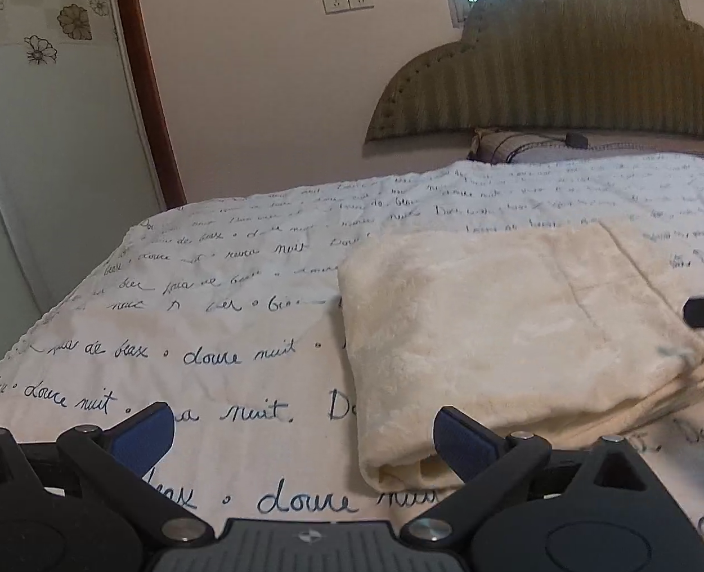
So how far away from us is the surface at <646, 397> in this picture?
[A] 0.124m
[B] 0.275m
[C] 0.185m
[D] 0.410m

C

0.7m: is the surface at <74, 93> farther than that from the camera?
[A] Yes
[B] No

A

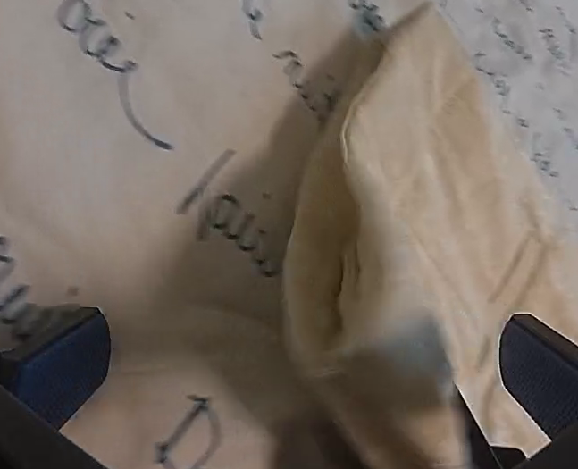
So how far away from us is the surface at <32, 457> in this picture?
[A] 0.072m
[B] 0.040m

A

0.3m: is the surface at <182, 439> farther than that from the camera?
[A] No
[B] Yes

A

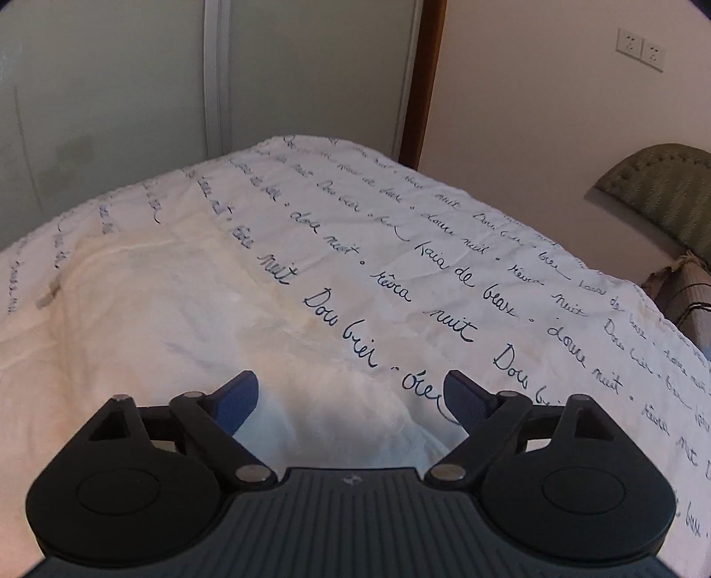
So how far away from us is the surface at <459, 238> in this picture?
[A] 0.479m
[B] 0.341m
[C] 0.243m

B

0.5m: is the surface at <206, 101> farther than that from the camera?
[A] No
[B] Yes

B

